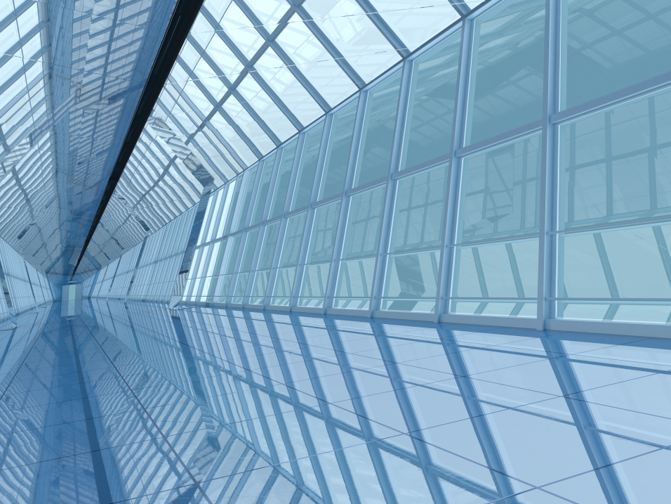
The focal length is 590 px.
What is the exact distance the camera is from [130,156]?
13302mm

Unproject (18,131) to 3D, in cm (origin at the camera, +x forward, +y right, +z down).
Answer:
(1169, -627, -231)

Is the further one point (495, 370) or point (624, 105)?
point (624, 105)

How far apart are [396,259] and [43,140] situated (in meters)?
25.9

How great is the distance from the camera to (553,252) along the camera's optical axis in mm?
6715

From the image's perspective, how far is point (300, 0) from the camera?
6.43 m

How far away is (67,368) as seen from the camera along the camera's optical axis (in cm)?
763

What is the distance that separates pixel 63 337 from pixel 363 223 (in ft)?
75.4

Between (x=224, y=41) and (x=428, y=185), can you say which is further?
(x=428, y=185)

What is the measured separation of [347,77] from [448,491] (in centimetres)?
960

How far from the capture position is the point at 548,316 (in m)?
6.64

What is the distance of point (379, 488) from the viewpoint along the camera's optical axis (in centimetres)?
263

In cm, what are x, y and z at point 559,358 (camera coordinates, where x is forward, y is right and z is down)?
(491, 168, 76)

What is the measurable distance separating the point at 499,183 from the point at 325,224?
16972mm

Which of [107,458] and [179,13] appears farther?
[179,13]

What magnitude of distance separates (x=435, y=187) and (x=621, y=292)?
1881cm

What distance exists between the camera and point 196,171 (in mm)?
18807

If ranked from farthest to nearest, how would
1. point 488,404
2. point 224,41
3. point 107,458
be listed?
point 224,41 > point 488,404 > point 107,458

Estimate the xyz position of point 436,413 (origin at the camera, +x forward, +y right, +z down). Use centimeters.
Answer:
(365, 55, 83)

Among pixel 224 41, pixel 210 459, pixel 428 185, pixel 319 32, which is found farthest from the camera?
pixel 428 185

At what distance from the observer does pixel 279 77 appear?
980cm

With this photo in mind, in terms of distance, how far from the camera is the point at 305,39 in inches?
315

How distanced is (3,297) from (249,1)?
54.4 feet
